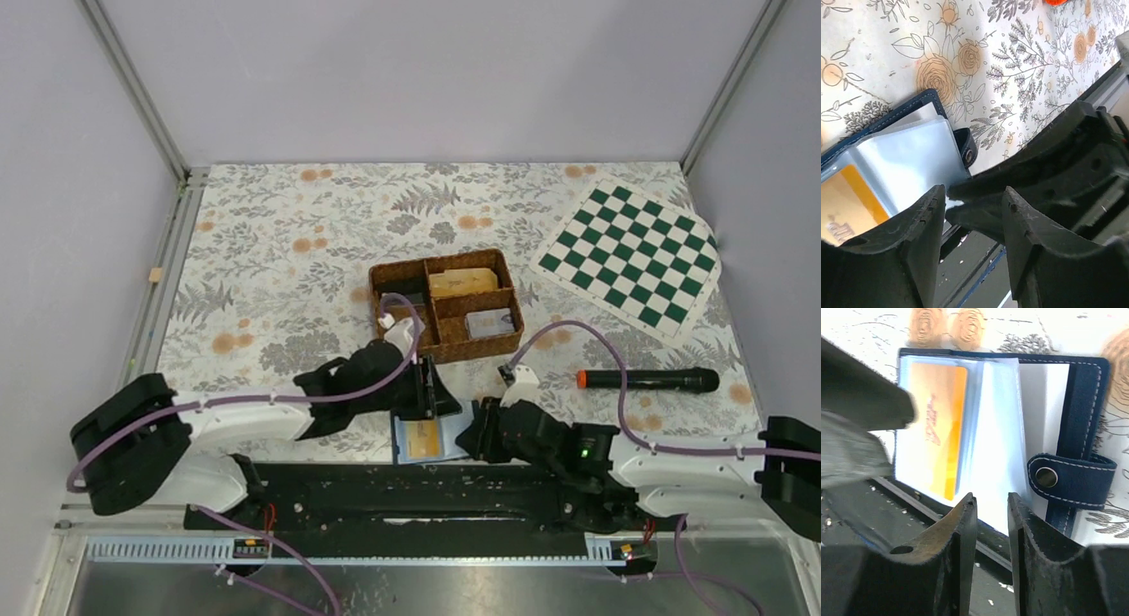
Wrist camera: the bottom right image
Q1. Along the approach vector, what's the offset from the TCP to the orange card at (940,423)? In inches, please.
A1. For the fingertips to be even with the orange card at (940,423), the arm must advance 2.2 inches.

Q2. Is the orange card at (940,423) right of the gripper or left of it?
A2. Relative to the gripper, the orange card at (940,423) is on the left.

